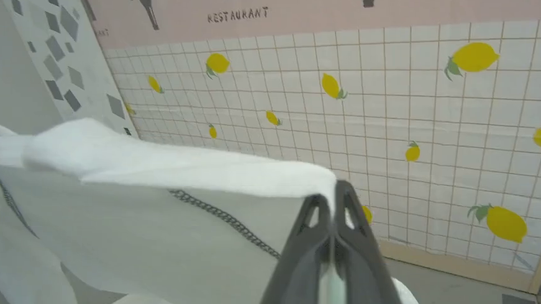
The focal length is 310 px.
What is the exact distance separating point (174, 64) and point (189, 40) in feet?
0.352

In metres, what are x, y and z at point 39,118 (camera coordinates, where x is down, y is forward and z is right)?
(-0.135, 1.397, -0.936)

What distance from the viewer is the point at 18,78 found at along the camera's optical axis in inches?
53.12

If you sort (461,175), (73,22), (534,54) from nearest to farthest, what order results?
(534,54) → (461,175) → (73,22)

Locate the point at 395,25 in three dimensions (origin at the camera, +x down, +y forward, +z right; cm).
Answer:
(-23.1, 53.4, 22.7)

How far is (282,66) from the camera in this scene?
71.3 centimetres

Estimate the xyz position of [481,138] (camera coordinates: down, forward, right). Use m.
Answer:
(-0.026, 0.531, 0.401)

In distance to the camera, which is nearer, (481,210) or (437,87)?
(437,87)

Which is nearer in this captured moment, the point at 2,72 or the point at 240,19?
the point at 240,19

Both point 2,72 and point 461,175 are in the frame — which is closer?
point 461,175

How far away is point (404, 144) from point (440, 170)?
92mm

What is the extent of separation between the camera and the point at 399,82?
1.893 feet

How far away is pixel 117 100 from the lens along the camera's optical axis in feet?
3.801

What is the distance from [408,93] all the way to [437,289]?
0.495 m

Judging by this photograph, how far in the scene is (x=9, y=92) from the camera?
4.382ft

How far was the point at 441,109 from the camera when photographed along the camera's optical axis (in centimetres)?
55.0

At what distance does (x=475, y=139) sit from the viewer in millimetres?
537

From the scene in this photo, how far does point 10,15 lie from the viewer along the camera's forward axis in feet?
4.202

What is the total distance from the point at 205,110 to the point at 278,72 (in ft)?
0.973

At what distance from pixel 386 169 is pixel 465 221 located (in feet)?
0.697

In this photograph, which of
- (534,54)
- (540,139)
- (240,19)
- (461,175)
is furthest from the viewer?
(240,19)

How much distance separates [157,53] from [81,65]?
417 mm

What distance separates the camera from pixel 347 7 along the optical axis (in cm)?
56.9
